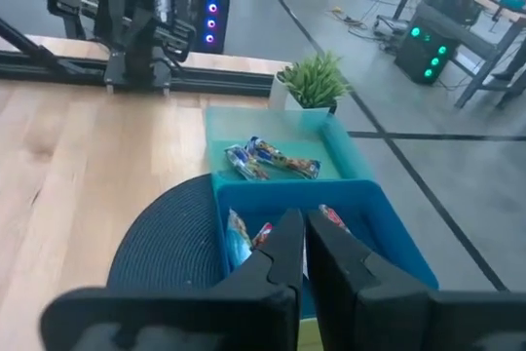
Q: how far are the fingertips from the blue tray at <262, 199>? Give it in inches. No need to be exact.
14

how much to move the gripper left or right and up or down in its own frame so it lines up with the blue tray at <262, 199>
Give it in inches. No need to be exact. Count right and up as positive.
(-1, -6)

